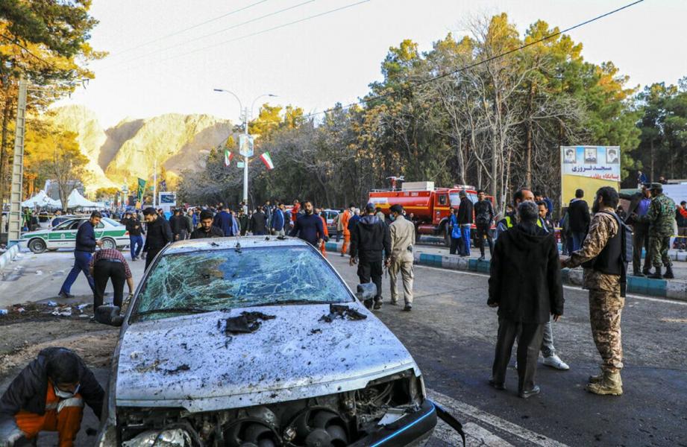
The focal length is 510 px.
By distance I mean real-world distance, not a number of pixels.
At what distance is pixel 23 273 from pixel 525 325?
46.1 feet

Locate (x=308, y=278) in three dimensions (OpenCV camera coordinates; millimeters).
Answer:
(-280, 438, 4047)

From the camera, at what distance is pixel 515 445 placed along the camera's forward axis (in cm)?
341

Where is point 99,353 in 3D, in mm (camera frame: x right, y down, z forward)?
(-2831, 1510, 5883)

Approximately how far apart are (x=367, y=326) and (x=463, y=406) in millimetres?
1451

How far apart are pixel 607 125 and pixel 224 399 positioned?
116 feet

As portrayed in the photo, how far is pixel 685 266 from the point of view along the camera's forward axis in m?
13.1

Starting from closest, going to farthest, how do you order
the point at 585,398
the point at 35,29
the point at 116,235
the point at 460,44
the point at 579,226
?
the point at 585,398, the point at 579,226, the point at 35,29, the point at 116,235, the point at 460,44

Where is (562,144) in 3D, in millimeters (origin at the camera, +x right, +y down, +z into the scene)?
(13513, -4912, 31344)

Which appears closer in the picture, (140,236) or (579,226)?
(579,226)

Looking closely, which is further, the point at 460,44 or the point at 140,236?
the point at 460,44

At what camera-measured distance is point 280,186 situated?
46.6m

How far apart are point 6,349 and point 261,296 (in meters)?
4.40

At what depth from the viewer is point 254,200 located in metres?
53.5

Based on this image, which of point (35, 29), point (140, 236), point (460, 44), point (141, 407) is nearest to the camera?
point (141, 407)

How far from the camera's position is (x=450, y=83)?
28891 millimetres

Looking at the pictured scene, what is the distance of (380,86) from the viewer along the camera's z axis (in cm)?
3994

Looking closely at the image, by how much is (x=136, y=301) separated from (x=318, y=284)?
1.34 metres

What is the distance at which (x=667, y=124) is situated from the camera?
130 ft

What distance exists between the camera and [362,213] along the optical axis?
885 centimetres

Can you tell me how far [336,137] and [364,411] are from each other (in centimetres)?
3644

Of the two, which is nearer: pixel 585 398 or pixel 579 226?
pixel 585 398

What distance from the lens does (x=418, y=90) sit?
3094 cm
